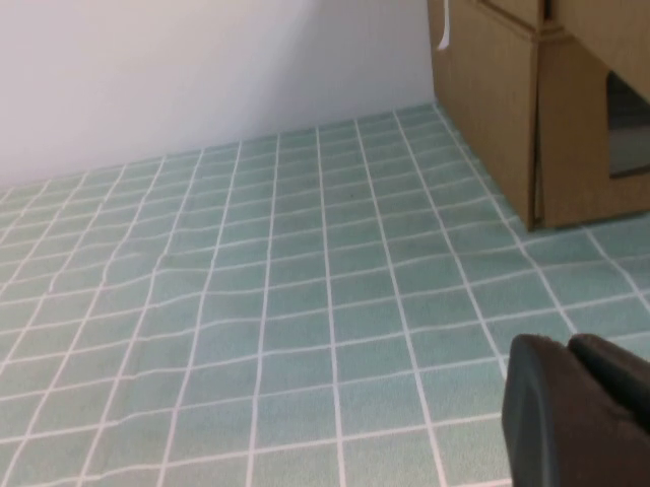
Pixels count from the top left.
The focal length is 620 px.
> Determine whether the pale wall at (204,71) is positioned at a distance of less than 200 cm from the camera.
yes
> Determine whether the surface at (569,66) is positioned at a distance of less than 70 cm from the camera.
yes
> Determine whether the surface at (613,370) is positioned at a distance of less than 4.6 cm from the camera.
no
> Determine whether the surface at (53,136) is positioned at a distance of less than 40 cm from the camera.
no
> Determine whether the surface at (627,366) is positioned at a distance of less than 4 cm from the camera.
no
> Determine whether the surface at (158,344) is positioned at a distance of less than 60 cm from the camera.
yes
